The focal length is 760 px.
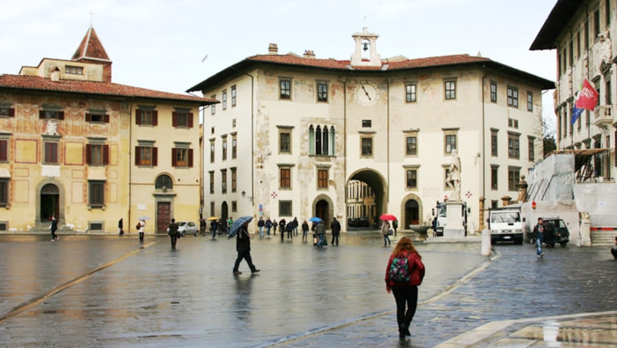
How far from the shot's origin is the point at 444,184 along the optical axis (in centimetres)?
6084

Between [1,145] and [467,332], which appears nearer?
[467,332]

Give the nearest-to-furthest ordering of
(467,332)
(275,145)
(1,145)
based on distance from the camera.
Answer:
(467,332) → (1,145) → (275,145)

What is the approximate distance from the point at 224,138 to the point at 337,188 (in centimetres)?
1100

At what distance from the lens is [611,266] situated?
21281 mm

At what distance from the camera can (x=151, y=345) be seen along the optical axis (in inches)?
367

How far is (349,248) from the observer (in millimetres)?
34969

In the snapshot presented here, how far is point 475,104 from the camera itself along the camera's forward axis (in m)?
60.6

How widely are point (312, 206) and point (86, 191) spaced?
1766cm

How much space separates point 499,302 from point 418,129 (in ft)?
162

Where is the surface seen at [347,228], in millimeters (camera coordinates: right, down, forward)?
(3332, 4718, 65000)

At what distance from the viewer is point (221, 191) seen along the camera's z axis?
65250 millimetres

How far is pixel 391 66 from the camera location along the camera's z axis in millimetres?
63875

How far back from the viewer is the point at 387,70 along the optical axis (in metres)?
62.6

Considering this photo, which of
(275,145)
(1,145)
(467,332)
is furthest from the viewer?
(275,145)

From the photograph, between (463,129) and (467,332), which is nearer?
(467,332)

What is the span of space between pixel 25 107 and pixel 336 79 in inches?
962

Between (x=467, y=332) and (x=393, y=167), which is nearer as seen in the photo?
(x=467, y=332)

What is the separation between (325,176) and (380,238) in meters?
13.6

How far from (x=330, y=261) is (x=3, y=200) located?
3260 cm

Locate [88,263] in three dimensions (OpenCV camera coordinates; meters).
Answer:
(-6.96, 2.84, 23.92)

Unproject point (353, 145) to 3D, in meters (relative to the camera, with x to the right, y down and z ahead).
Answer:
(3.70, -2.32, 62.31)

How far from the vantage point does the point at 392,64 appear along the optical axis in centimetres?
6481
